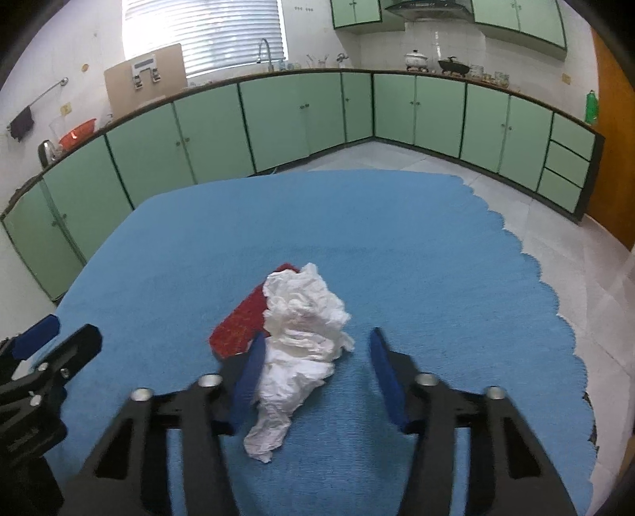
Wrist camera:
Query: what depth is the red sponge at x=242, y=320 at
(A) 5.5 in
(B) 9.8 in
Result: (A) 5.5 in
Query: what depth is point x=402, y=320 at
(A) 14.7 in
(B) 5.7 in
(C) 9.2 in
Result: (B) 5.7 in
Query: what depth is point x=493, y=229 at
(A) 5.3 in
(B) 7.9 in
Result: (B) 7.9 in
